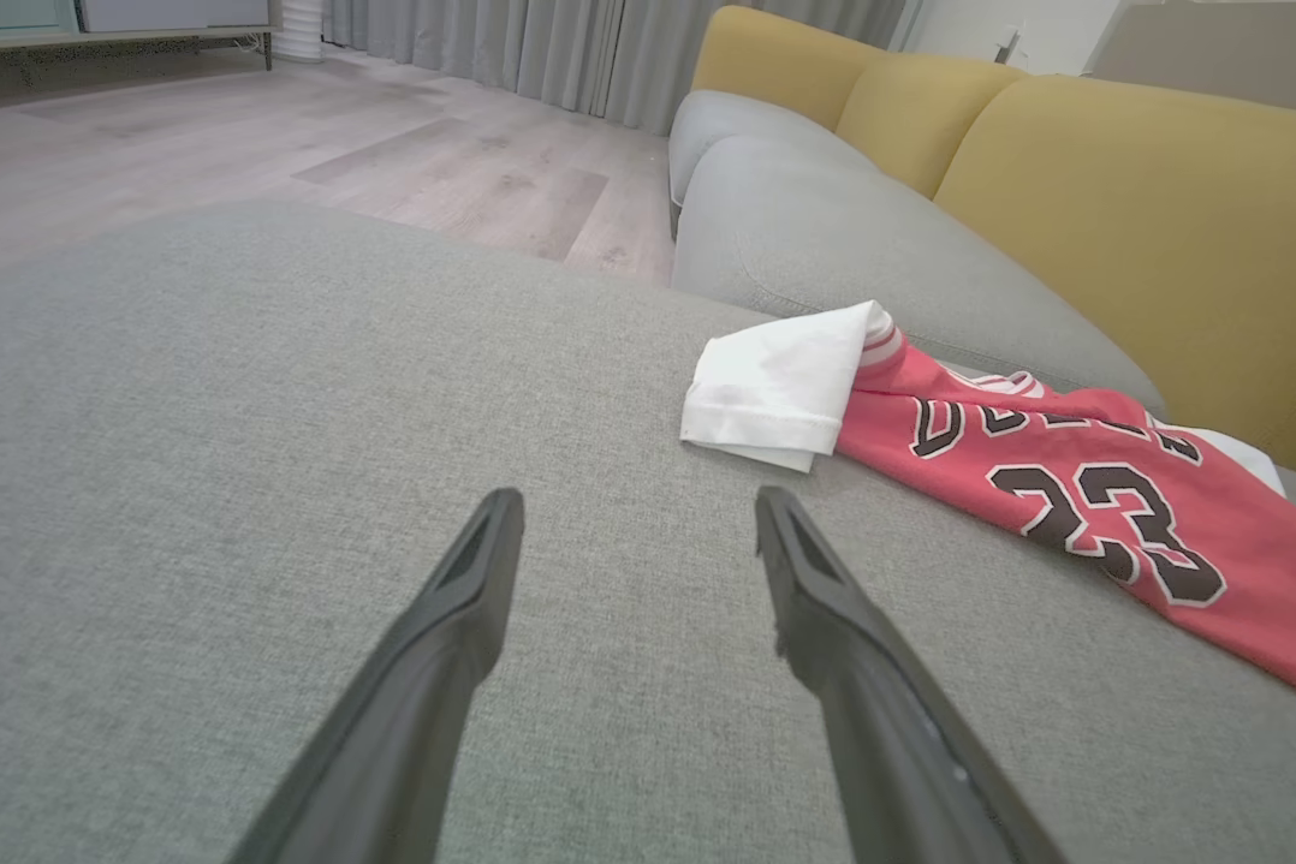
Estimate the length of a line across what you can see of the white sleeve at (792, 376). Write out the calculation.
Real span ≈ 6.5 cm
Endpoints: (707, 343), (848, 398)
Apparent span = √((848 - 707)² + (398 - 343)²) = 151 px
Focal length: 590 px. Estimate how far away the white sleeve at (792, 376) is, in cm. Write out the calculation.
Depth = focal length × real span / apparent span = 590 × 6.5 / 151 = 25.4 cm
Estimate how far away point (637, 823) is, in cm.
14.3
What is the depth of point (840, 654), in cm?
7.5
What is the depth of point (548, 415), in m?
0.252
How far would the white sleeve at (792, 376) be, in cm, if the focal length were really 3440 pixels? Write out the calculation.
Depth = focal length × real span / apparent span = 3440 × 6.5 / 151 = 148.1 cm
